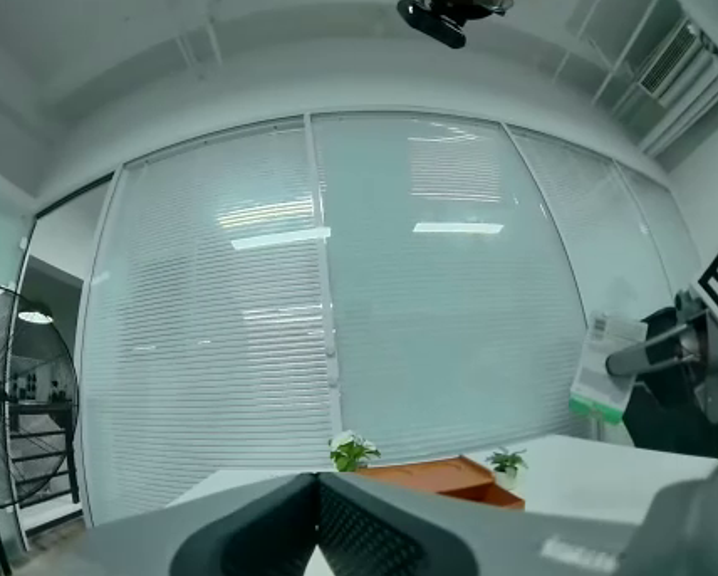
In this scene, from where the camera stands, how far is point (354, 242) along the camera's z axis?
0.90 meters

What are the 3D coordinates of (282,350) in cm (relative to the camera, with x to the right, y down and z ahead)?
(-23.9, 19.5, 75.8)

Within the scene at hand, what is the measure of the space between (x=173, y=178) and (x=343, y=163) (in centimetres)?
76.7

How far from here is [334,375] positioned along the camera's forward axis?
0.74m

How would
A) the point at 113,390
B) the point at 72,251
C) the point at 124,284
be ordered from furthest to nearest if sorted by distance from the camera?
the point at 72,251 → the point at 124,284 → the point at 113,390

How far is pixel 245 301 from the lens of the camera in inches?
31.45

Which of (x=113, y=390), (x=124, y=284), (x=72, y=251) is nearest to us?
(x=113, y=390)

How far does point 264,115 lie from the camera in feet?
3.54

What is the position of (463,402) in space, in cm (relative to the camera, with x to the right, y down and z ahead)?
(35.5, 35.6, 76.9)

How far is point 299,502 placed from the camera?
70 mm

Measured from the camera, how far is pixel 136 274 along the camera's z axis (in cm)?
78.8

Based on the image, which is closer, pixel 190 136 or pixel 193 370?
pixel 193 370

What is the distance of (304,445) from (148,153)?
151.1cm

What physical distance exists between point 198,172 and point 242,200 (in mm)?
309

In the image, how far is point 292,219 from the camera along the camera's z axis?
916 millimetres

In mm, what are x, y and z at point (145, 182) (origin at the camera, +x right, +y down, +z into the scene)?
(-989, -571, 943)

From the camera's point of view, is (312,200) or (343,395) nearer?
(343,395)

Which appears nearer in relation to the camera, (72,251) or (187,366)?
(187,366)

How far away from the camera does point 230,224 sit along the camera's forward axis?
892mm

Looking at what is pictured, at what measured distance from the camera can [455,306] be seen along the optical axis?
869mm

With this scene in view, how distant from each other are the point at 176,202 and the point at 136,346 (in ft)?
2.09

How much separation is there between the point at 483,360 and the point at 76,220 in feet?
7.11

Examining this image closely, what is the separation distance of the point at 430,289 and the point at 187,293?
863 millimetres
